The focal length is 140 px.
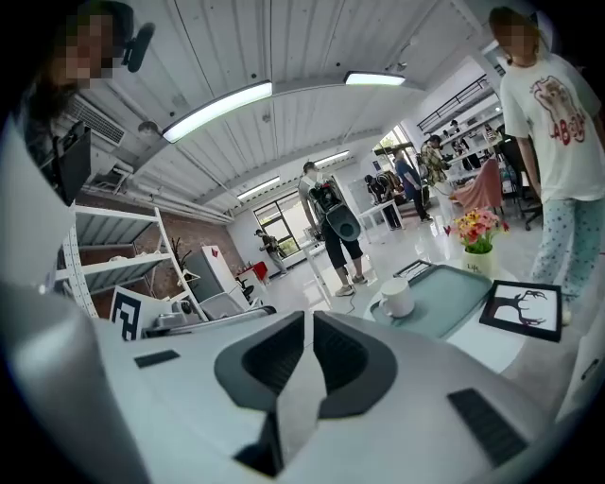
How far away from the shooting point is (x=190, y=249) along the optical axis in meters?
2.326

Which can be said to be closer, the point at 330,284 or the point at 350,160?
the point at 330,284

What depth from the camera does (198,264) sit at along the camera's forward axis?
6.010ft

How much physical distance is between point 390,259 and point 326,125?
2.993 meters

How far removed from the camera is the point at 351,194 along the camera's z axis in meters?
4.521

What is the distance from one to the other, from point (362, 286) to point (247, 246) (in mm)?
3479

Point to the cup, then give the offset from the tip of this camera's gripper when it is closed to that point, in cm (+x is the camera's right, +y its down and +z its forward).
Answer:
(398, 295), offset (25.2, 9.7, 22.3)

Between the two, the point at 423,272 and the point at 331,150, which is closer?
the point at 423,272

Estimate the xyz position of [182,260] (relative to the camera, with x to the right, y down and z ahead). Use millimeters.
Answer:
(-1578, 265, 1470)

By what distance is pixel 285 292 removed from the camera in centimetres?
286.2

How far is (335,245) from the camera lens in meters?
1.797

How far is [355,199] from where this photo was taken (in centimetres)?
453.2

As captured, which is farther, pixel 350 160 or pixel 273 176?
pixel 350 160

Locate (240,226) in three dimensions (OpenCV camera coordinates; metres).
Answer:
(-1.995, -0.401, 4.053)

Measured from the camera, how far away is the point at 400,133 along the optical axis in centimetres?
431.7

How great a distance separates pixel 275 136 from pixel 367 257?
2924mm

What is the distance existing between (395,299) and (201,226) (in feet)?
13.189

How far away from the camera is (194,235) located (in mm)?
2634
